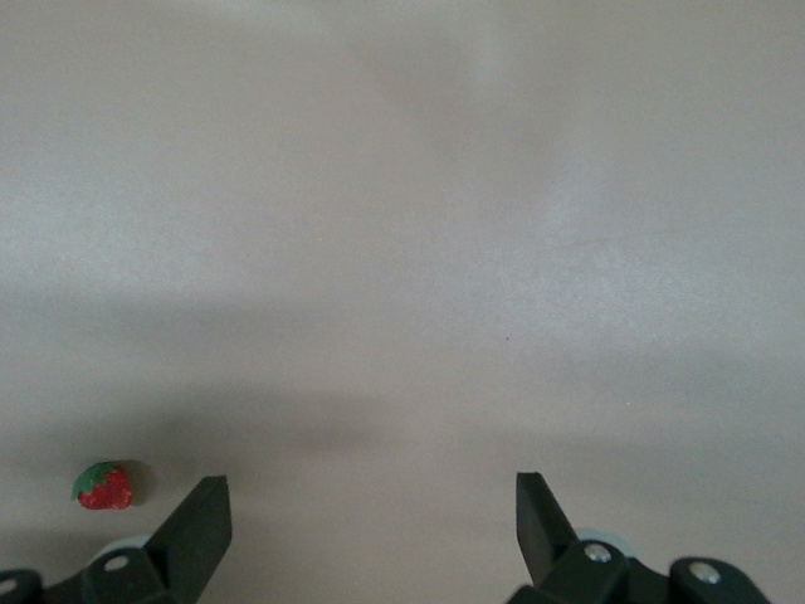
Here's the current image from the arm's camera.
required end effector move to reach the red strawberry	left 18.9 centimetres, down 8.0 centimetres, forward 15.1 centimetres
